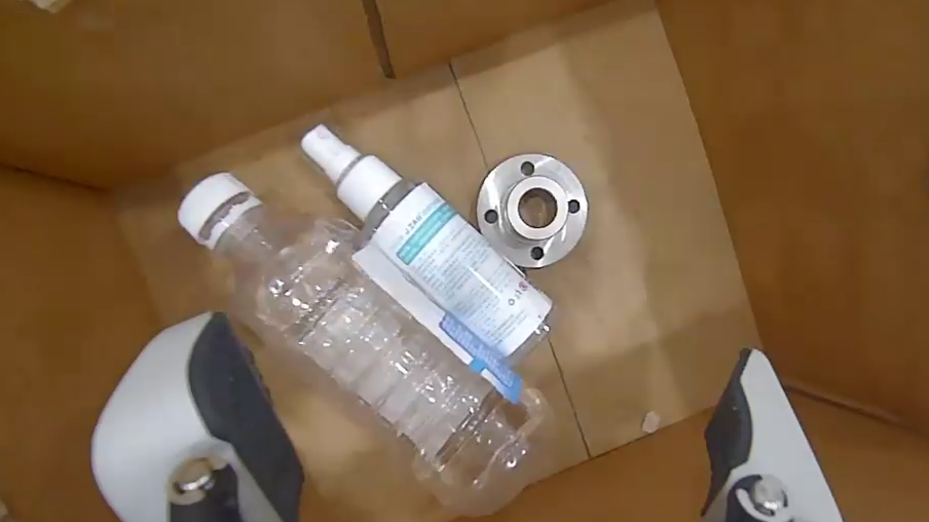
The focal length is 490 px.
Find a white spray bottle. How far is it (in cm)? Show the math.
Position in the image: (435, 258)
Edges: (311, 129), (536, 342)
Size in the image = sqrt((536 - 311)**2 + (342 - 129)**2) = 310 px
Actual size ~ 14.3 cm
Depth = focal length * actual size / size in the image = 490 * 14.3 / 310 = 22.6 cm
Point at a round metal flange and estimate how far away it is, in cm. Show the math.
Position in the image: (532, 209)
Edges: (493, 168), (573, 249)
Size in the image = sqrt((573 - 493)**2 + (249 - 168)**2) = 114 px
Actual size ~ 5.6 cm
Depth = focal length * actual size / size in the image = 490 * 5.6 / 114 = 24.1 cm
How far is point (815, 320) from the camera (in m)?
0.229
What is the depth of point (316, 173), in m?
0.238
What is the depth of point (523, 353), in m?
0.239
